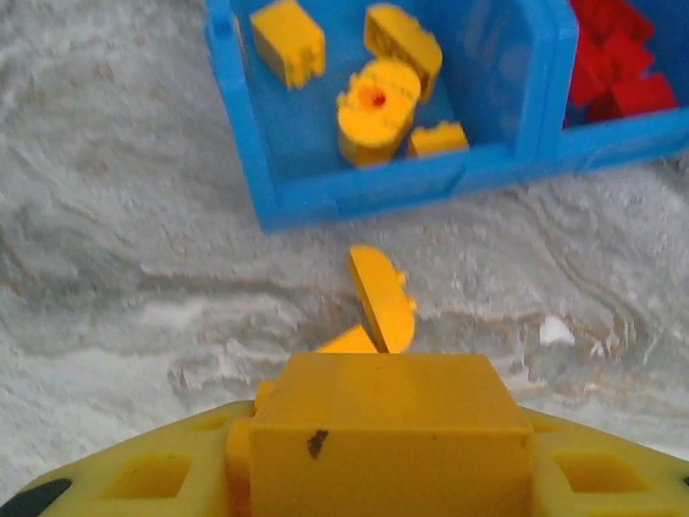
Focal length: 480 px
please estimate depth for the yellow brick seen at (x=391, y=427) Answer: That's 6 centimetres.
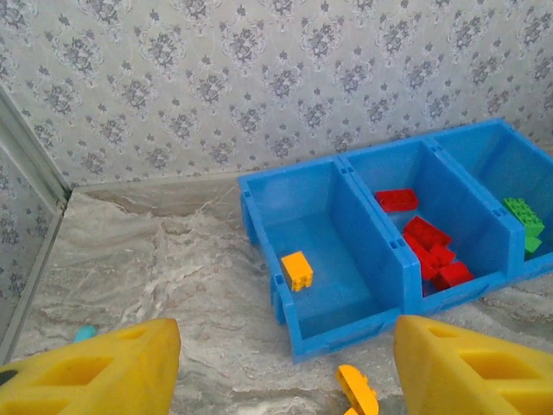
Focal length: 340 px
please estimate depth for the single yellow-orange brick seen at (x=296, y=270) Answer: That's 47 centimetres.
